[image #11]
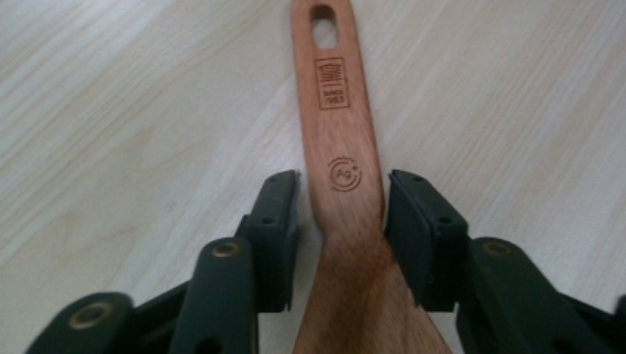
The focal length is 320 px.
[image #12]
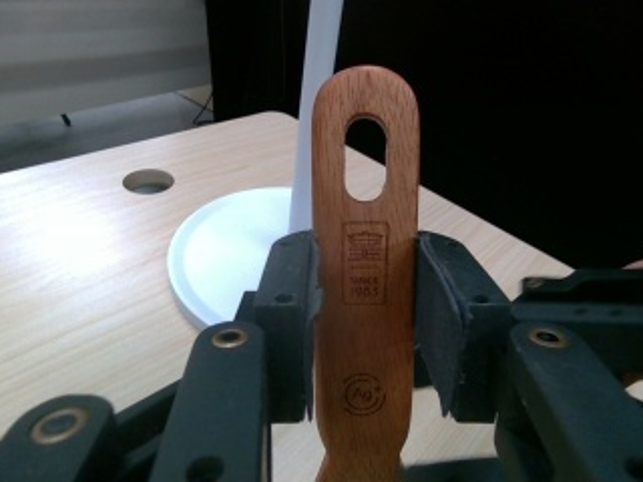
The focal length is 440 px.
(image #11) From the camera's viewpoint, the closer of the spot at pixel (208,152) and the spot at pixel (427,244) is the spot at pixel (427,244).
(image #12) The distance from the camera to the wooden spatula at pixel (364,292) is 9.4 centimetres.
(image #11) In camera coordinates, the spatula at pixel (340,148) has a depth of 11.0 centimetres.
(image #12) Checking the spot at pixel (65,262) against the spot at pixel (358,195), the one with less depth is the spot at pixel (65,262).
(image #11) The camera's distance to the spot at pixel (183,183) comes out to 11.4 centimetres.
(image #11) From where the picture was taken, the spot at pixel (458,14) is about 12.9 centimetres away.
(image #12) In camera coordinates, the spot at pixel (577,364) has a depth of 6.3 centimetres.
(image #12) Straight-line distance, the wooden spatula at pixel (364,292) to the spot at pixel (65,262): 32.4 centimetres.
